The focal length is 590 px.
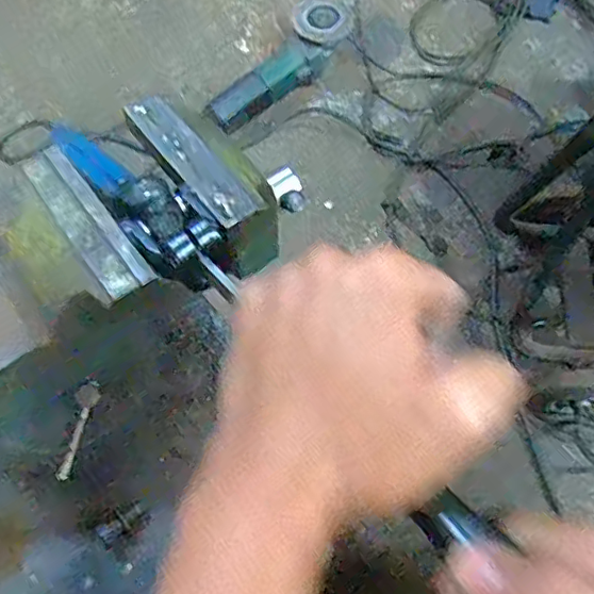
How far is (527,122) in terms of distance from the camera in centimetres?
96.7

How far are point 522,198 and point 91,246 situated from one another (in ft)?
2.539

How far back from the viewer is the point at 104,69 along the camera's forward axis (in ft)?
3.279

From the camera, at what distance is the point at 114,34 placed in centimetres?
103.4

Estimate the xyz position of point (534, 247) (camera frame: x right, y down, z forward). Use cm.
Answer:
(33.6, -7.0, 84.0)

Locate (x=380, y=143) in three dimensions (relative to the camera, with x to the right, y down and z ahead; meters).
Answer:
(0.134, -0.247, 0.952)

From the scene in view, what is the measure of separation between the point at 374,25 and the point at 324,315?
0.975m

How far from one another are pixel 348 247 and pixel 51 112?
536 mm

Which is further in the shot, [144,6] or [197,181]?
[144,6]

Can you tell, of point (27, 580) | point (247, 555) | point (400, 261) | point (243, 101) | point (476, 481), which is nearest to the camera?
point (247, 555)

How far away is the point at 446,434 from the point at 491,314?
27.10 inches

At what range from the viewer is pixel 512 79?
1.014 m

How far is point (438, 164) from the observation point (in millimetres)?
942

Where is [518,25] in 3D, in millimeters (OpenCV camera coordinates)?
(388, -475, 1035)

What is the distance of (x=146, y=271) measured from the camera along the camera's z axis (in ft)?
0.974

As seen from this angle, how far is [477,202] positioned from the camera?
0.913m

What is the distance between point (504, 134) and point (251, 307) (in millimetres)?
832

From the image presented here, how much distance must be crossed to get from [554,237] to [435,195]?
18.7cm

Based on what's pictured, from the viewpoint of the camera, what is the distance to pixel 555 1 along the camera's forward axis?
102.9cm

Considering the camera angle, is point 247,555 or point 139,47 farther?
point 139,47

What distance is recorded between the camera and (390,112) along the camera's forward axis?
97.5cm

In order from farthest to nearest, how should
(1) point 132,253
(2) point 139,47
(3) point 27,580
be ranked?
(2) point 139,47, (3) point 27,580, (1) point 132,253

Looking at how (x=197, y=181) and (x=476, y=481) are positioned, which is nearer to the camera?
(x=197, y=181)
